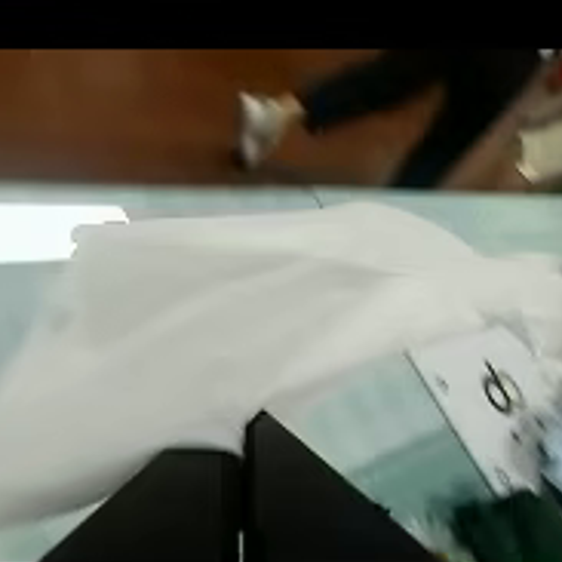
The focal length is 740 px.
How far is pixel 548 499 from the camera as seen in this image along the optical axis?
1056mm

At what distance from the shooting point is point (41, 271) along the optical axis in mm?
737

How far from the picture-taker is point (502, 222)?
5.286 feet

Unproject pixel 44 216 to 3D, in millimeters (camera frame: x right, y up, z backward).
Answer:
(-254, 70, -789)

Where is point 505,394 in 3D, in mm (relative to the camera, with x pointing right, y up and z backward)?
(353, -179, -1168)

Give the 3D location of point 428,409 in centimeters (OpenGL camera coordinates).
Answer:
(20.2, -17.7, -101.3)

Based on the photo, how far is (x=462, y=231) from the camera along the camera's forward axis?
1.456 metres

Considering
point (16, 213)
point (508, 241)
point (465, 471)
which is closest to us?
point (16, 213)

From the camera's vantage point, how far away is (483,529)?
867 millimetres

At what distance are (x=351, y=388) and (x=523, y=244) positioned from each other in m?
0.827

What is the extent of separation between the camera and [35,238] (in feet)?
2.499

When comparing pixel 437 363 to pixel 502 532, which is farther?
pixel 437 363

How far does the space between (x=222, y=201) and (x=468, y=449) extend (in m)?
0.480

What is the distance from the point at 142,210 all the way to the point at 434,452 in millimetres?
487

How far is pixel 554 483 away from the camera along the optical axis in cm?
106.0

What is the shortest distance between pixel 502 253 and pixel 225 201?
712 millimetres

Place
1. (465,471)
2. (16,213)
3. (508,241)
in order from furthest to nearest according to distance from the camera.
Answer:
(508,241), (465,471), (16,213)

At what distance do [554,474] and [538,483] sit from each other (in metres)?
0.026

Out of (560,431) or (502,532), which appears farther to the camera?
(560,431)

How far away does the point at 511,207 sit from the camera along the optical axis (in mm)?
1697

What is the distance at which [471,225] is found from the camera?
59.18 inches

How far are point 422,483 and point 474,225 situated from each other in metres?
0.736

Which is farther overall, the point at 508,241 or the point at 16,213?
the point at 508,241
